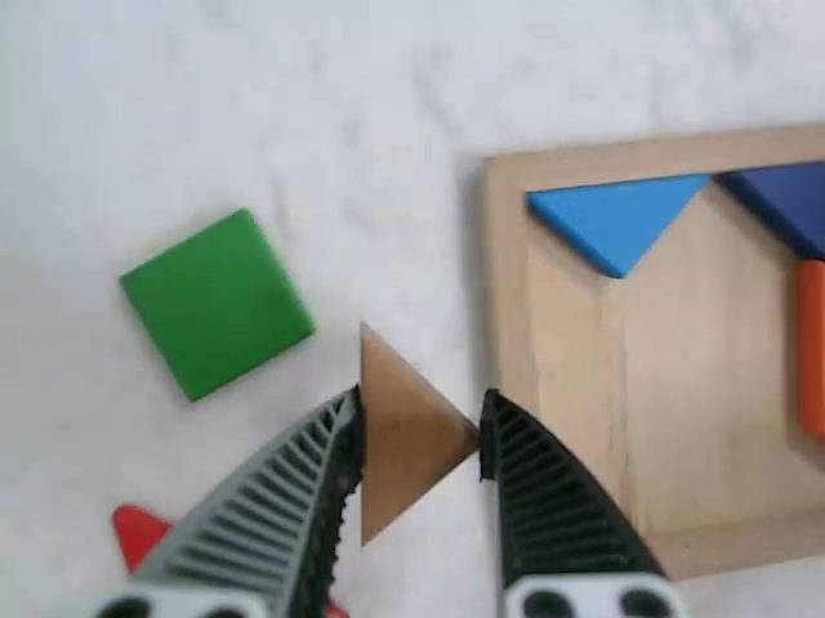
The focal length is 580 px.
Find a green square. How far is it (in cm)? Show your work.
Position in the image: (217, 301)
Opposite edges: (153, 342), (282, 267)
Size in pixels = sqrt((282 - 153)^2 + (342 - 267)^2) = 149 px
Actual size: about 3.7 cm
Depth = focal length * actual size / size in pixels = 580 * 3.7 / 149 = 14.4 cm
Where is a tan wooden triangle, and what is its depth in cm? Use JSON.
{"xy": [398, 444], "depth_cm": 11.2}
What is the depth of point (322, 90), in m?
0.148
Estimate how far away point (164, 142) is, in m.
0.147
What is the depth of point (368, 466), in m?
0.112
